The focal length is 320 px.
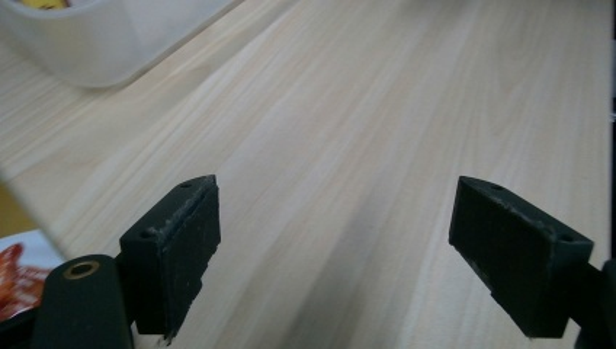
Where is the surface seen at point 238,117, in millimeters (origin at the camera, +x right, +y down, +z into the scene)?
(-38, -32, 172)

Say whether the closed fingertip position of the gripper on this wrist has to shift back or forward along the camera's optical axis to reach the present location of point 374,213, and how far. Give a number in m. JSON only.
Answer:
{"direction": "forward", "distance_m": 0.039}

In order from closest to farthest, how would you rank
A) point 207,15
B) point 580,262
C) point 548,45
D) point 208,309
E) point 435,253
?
point 580,262 → point 208,309 → point 435,253 → point 207,15 → point 548,45

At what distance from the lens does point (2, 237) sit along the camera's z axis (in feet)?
0.407

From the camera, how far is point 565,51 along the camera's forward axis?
0.240 m

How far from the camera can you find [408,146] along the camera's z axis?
17.6 centimetres

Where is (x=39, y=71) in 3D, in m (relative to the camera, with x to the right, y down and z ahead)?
(-0.146, -0.056, 0.171)

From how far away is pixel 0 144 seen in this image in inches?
5.79

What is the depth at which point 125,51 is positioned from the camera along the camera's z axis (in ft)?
0.515

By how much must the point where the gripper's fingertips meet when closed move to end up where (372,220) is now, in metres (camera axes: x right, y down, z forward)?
(0.021, 0.014, 0.037)

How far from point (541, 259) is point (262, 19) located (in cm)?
21.2

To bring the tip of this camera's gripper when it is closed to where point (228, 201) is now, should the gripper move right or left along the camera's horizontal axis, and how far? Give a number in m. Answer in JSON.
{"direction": "left", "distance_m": 0.046}

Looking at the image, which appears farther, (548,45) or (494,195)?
(548,45)

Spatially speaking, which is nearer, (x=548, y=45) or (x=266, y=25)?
(x=266, y=25)

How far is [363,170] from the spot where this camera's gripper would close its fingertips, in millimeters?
55

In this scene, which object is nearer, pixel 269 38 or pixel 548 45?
pixel 269 38

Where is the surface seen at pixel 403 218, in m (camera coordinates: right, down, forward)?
(0.046, 0.021, 0.153)

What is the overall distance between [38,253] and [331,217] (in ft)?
0.398

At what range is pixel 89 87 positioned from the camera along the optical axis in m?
0.170

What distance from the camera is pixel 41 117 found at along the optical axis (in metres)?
0.157

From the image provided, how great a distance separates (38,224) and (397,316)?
0.154 m

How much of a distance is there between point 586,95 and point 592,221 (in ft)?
0.341

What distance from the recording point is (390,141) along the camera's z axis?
175mm

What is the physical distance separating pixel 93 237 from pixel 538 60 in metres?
0.298

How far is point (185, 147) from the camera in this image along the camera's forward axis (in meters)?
0.158

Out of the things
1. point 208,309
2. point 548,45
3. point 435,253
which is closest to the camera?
point 208,309

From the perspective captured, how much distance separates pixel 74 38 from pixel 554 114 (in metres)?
0.269
